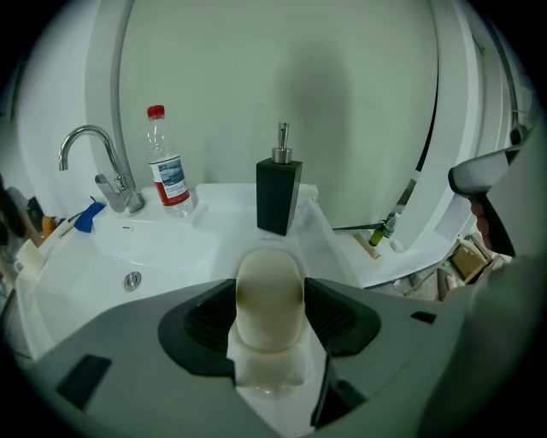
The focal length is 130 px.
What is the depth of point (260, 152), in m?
0.442
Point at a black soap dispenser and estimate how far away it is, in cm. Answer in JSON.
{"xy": [279, 192], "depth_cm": 20.2}
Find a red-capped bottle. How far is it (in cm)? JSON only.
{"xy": [167, 168], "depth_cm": 19.2}
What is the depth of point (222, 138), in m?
0.398
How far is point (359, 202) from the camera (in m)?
0.609
